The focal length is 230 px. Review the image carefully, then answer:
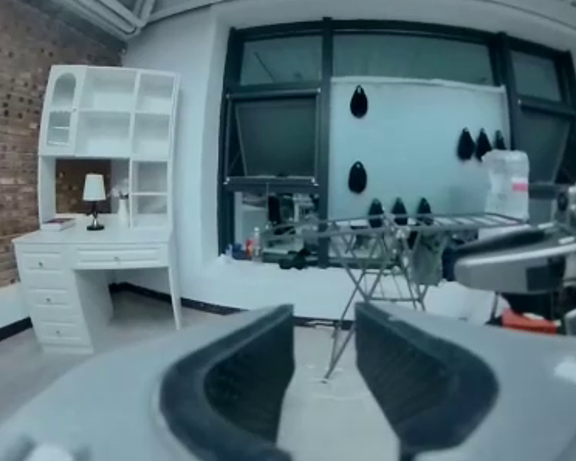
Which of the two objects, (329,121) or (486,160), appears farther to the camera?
(329,121)

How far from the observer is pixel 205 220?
187.1 cm

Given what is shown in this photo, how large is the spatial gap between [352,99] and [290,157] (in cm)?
73.5

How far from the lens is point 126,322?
1667 mm

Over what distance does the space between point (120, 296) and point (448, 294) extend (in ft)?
9.135

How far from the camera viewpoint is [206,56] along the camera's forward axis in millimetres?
1552

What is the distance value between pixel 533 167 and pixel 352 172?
1.662 metres

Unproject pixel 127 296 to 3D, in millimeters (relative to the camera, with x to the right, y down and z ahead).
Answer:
(-1526, 668, 2067)

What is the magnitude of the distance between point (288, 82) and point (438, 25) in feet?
4.894

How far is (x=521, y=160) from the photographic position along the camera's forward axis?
96.3cm

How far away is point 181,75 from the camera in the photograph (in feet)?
5.367

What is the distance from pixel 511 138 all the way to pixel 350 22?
1.768m

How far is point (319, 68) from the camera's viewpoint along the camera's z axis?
174.6 centimetres

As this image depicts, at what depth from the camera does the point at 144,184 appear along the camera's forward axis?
5.605 ft

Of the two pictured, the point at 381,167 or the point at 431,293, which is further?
the point at 381,167

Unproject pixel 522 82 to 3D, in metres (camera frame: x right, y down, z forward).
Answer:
(2.194, -1.302, 1.239)

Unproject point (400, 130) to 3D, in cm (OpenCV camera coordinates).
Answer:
(90.7, -79.5, 162.7)

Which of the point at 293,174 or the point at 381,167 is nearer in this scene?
the point at 381,167

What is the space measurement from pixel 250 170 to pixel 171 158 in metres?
0.779

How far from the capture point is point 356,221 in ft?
6.117

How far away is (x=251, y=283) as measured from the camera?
1.793m
